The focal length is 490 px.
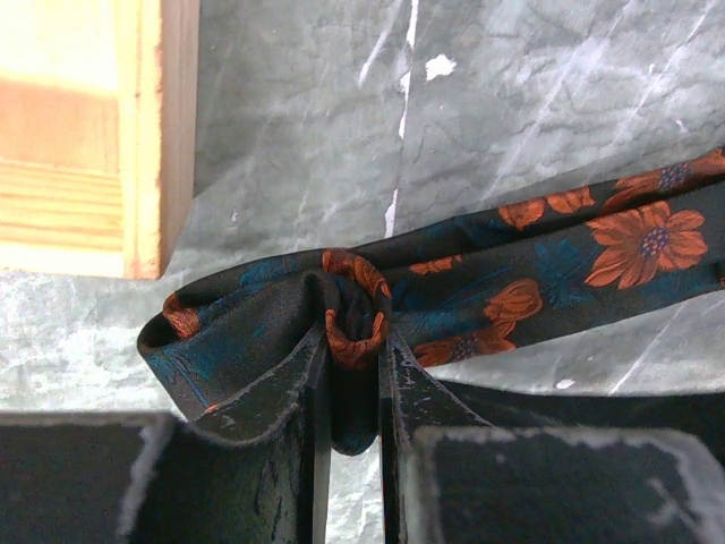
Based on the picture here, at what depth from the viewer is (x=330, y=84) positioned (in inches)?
5.32

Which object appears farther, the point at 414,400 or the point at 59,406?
the point at 59,406

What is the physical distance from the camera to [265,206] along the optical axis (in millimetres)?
149

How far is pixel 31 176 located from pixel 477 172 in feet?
0.401

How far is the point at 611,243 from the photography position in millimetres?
156

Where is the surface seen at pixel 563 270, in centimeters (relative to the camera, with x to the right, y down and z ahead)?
(6.7, -0.1, 15.9)

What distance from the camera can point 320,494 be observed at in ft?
0.313

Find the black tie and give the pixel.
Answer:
[534,255]

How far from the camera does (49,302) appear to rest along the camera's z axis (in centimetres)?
15.4

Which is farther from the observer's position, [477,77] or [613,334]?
[613,334]

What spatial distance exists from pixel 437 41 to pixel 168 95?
7.7 cm

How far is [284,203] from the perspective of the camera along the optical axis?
14.9cm

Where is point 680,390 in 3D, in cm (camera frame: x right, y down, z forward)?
(14.8, 5.5, 22.0)

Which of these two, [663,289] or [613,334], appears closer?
[663,289]

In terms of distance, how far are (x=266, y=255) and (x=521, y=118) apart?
90 millimetres

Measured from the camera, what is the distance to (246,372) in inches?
5.36

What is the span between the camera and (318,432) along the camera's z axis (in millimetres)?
94
